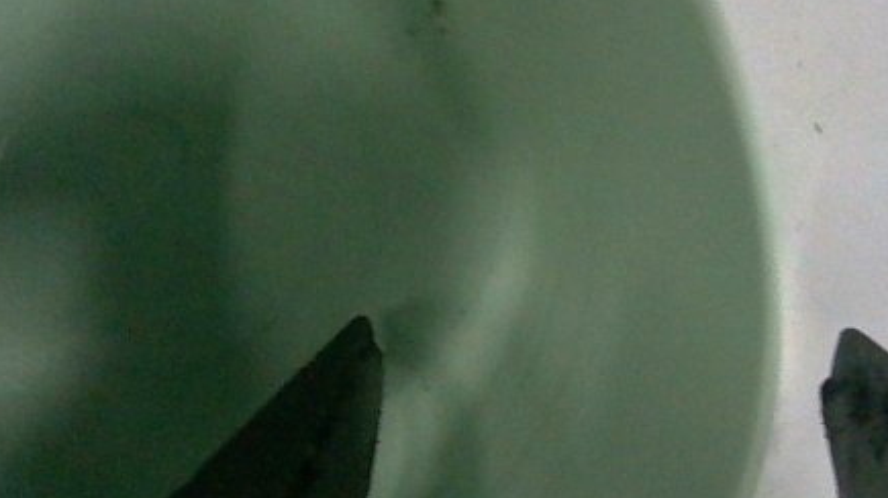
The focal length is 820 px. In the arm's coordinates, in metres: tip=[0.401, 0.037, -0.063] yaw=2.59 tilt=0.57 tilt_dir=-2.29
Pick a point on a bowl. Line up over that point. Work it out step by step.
Bowl: at (266, 64)
Going straight down, the gripper lands at: (599, 347)
Gap right in the picture ≈ -0.043 m
Gap up in the picture ≈ 0.036 m
Picture right, in the arm's axes = (cos(yaw), sin(yaw)) = (cos(2.59), sin(2.59)) = (-0.852, 0.524)
Picture up, in the arm's axes = (-sin(yaw), cos(yaw)) = (-0.524, -0.852)
Move = gap right × picture right + gap up × picture up = -0.043 × (-0.852, 0.524) + 0.036 × (-0.524, -0.852) = (0.018, -0.053) m
Target = tip + move = (0.401, 0.037) + (0.018, -0.053) = (0.419, -0.016) m
Length of the move = √(0.018² + (-0.053)²) = 0.056 m
Already lined up (within 0.02 m)? 0.056 ≥ 0.02, so no
